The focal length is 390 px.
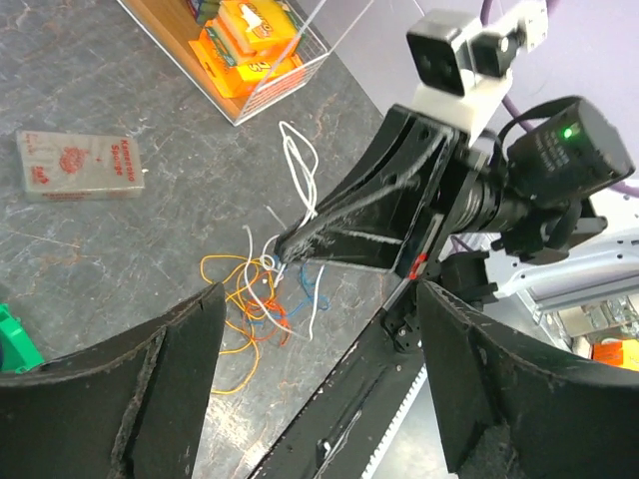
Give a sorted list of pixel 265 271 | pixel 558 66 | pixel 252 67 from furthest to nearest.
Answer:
pixel 558 66 > pixel 252 67 > pixel 265 271

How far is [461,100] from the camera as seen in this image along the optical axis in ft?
0.785

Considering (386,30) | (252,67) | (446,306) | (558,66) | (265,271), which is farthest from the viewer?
(386,30)

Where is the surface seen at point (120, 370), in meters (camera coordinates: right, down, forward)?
(-0.038, 0.024, 0.073)

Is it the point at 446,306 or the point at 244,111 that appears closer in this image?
the point at 446,306

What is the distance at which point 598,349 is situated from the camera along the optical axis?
0.911 m

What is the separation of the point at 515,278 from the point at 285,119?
428 mm

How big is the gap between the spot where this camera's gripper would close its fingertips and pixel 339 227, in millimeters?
94

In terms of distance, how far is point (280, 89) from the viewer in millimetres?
612

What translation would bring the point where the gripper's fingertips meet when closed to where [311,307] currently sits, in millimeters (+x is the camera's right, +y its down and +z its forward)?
(-18, 74, 394)

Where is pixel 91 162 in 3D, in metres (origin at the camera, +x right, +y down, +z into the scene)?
(-0.254, -0.085, 0.420)

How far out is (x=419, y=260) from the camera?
0.844 ft

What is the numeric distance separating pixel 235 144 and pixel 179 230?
0.166 m

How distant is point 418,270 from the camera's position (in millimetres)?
262

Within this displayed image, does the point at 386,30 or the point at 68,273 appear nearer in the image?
the point at 68,273

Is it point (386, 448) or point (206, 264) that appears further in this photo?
point (386, 448)

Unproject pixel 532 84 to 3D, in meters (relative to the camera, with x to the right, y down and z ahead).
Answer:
(0.358, -0.270, 0.670)

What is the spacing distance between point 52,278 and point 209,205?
194mm

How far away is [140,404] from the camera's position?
0.080 m

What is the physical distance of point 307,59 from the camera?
0.691 m

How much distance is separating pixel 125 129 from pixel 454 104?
1.354 ft

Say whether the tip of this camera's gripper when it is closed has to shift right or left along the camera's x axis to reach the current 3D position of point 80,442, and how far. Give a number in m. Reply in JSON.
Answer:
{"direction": "left", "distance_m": 0.037}

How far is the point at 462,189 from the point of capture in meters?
0.239

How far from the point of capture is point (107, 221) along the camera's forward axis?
0.434 m

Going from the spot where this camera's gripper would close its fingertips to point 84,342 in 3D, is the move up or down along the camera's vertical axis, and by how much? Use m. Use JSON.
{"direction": "down", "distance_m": 0.081}

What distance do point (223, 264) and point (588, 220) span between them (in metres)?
0.392

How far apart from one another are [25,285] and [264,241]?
0.267 meters
